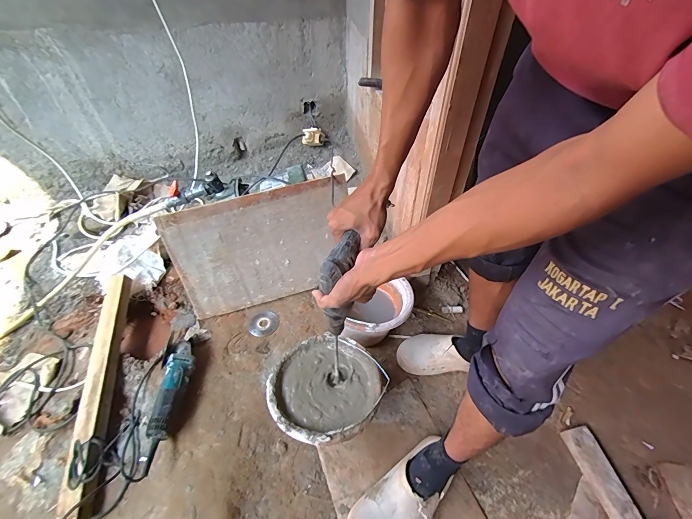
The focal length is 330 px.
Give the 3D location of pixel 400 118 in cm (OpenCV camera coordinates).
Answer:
(7.4, -19.1, 44.4)

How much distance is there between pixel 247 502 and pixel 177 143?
1.315 metres

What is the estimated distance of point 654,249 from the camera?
0.340 meters

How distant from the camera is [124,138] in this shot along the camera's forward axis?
4.362 feet

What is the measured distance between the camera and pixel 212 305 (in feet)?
3.339

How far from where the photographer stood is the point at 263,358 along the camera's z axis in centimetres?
93.6

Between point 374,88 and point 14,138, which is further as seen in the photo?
point 14,138

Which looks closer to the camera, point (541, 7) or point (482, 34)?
point (541, 7)

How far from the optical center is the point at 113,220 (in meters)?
1.312

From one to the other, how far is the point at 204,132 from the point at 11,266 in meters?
0.860

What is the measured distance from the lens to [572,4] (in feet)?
0.713

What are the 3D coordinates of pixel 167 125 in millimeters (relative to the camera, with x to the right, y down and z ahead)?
(-720, -539, 1320)

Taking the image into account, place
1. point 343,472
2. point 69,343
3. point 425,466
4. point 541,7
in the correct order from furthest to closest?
point 69,343 → point 343,472 → point 425,466 → point 541,7

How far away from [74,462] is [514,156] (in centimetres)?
109.3

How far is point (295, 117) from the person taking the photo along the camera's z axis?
144.0 cm

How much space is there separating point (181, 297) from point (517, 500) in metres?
1.066

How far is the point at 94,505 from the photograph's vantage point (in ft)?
2.284

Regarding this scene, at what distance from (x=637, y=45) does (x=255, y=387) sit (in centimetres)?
92.6

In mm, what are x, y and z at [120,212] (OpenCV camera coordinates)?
(-899, -188, 1306)

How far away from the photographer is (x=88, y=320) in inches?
41.56

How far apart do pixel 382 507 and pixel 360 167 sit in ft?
3.811

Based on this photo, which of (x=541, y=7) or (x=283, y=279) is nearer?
(x=541, y=7)

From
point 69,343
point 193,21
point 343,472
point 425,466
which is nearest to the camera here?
point 425,466
